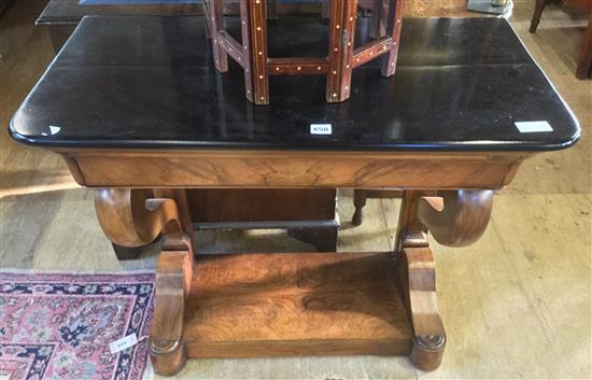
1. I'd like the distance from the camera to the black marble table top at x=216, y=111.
Somewhere near 1.605 meters.
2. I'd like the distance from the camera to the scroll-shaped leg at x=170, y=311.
Somewhere near 2.001 meters.
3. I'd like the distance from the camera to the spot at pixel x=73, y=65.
Somewhere near 1.709 meters.
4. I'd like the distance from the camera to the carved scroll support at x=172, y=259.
Somewhere near 2.065 meters.
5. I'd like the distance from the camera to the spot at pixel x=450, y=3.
Somewhere near 2.172 meters.
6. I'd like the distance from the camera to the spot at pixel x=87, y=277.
Somewhere near 2.245 meters.
